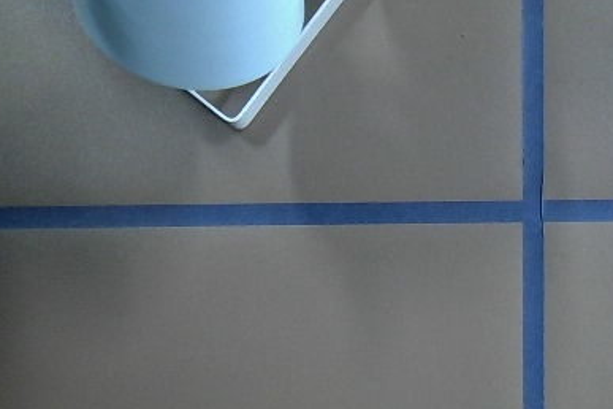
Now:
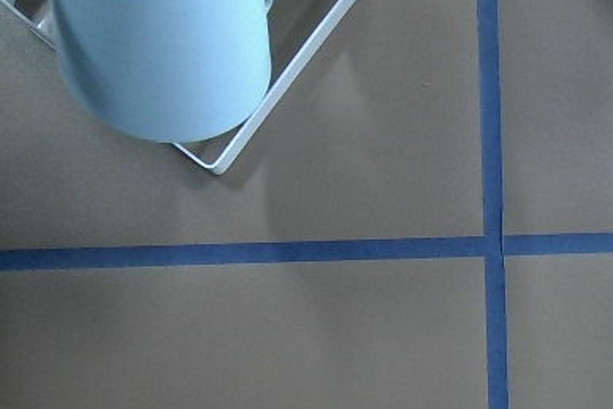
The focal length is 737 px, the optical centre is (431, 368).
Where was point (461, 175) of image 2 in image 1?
[500, 134]
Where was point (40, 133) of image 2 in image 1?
[49, 81]
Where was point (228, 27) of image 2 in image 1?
out of view
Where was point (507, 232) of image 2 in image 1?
[548, 196]
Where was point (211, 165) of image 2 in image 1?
[233, 118]
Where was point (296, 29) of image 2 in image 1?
out of view
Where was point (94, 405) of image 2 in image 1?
[106, 373]
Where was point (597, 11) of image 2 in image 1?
out of view
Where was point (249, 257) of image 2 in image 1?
[272, 219]
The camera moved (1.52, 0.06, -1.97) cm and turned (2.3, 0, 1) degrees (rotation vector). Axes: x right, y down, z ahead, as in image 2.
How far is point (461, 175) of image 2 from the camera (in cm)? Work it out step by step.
Match in image 1: (500, 134)
Lens distortion: small
With the camera's turn undone = (500, 134) rotated by (-2.3, 0, -1) degrees = (495, 165)
Parallax in x = 495 - 461 = 34 px
Pixels from centre = 495 - 431 = 64 px
Depth = (focal length * move right - pixels from centre * move ahead) / parallax = (737 * 1.52 - 64 * (-1.97)) / 34 = (1120.24 - (-126.08)) / 34 = 1246.32 / 34 = 36.7 cm
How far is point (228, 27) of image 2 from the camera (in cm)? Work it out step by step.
Match in image 1: out of view, so can't triangulate
Estimated depth ~ 24.6 cm
